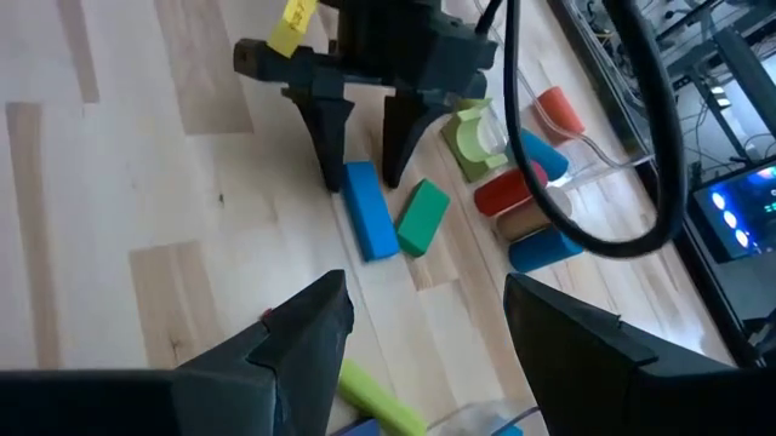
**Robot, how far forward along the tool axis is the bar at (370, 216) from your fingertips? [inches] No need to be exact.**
7 inches

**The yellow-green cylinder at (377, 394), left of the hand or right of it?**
Left

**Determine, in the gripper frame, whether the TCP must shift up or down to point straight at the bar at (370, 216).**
Down

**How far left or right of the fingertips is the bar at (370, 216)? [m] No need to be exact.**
0.03 metres to the left

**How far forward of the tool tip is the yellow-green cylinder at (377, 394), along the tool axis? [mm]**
86 millimetres

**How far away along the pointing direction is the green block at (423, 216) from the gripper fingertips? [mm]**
197 millimetres

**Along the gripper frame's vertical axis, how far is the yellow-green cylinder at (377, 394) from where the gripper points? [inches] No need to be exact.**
5 inches down

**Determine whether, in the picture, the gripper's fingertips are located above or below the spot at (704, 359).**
Above

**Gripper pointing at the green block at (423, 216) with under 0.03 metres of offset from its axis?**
No

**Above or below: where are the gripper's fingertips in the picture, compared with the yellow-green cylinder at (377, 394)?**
Above

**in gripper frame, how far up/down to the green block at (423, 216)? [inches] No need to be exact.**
2 inches down

